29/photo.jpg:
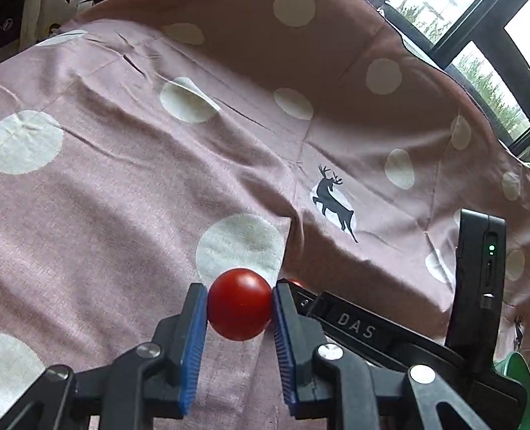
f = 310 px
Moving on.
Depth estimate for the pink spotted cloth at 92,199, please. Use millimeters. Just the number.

189

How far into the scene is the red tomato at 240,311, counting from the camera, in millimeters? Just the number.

115

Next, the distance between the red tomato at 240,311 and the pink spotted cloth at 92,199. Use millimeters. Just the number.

142

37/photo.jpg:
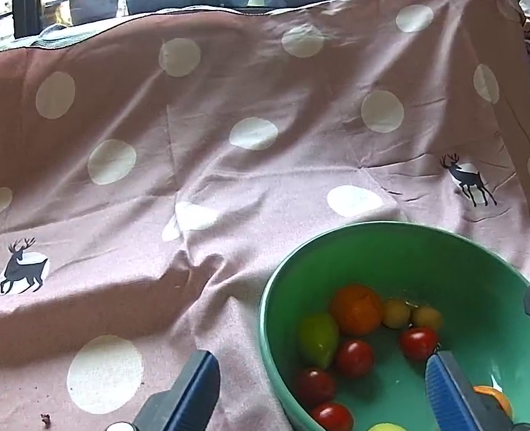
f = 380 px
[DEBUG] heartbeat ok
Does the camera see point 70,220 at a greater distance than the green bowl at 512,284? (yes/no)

yes

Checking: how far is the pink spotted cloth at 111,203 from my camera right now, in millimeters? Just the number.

429

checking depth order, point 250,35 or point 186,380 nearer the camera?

point 186,380

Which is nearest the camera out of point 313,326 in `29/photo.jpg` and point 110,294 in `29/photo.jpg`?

point 313,326 in `29/photo.jpg`

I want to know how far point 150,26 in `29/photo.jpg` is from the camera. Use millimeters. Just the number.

365

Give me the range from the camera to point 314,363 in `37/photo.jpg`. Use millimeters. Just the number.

254

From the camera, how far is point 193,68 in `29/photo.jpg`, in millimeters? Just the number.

346

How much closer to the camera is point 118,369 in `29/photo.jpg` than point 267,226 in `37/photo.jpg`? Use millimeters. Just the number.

339

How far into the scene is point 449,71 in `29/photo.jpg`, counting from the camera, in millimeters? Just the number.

1020

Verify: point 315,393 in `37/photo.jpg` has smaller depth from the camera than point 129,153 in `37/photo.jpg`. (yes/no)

yes

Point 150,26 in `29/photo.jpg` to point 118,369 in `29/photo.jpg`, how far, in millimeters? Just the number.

455

